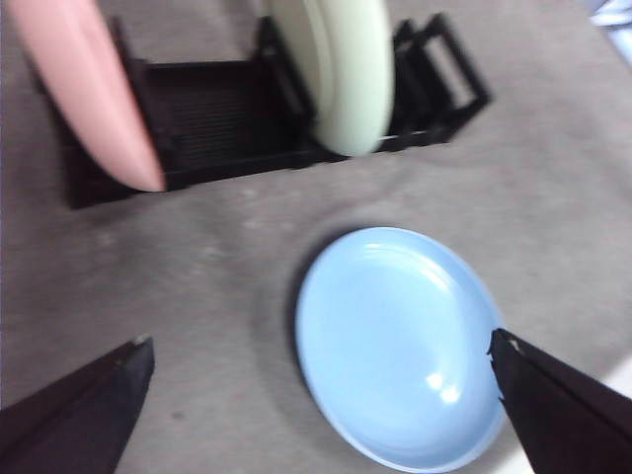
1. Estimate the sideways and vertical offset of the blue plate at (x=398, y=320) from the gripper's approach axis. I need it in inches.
right 2.6 in and down 5.4 in
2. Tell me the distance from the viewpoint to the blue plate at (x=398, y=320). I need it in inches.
15.6 in
